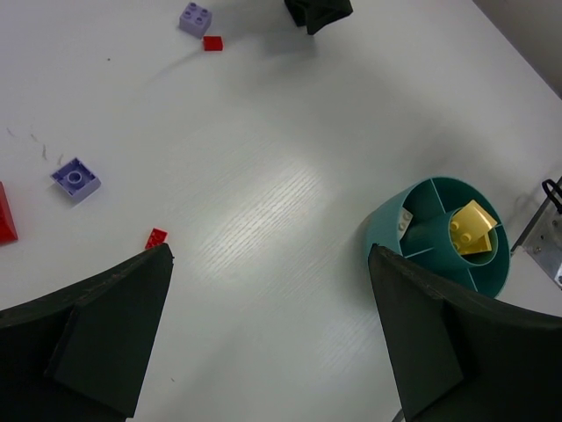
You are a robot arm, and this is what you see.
If someone blew on the red lego @ (9, 235) from the side facing away from the middle of the photo, which way would it drift in the image, left or right? -> Right
Swinging the camera to the right, is the yellow lego @ (471, 223) lost from view later or earlier than the middle of the current shot? -> Later
To open up the sideways distance to the red lego @ (9, 235), should the arm shift right or left as seen by the wrist camera? -> Right
